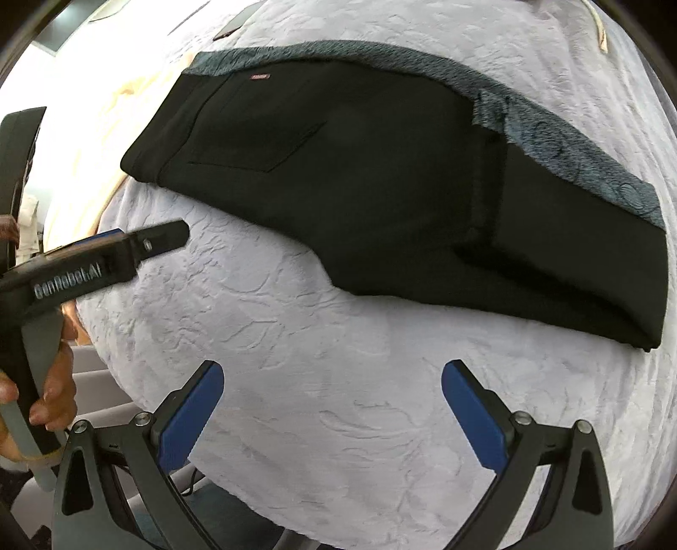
Prompt: Between the pants located at [381, 178] and the spot at pixel [148, 357], which is at greater depth?
Response: The spot at pixel [148, 357], by depth.

Prompt: Measure the spot at pixel [244, 125] to the pants located at [381, 178], straight line.
Response: Around 13.1 cm, point to point.

Prompt: Estimate the distance from the camera to the spot at pixel [373, 376].
Response: The depth is 15.5 cm.

Prompt: What's the range from the camera to the spot at pixel [554, 305]?
Response: Approximately 12.7 cm.

Prompt: the depth at the spot at pixel [249, 422]?
Response: Roughly 16.5 cm.

Prompt: Which of the spot at pixel [361, 202] and the spot at pixel [244, 125] is at the greater distance from the camera?
Response: The more distant is the spot at pixel [244, 125].

Prompt: How far does the spot at pixel [266, 174] lie from the point of view of this shot?
Response: 17.8 cm from the camera.

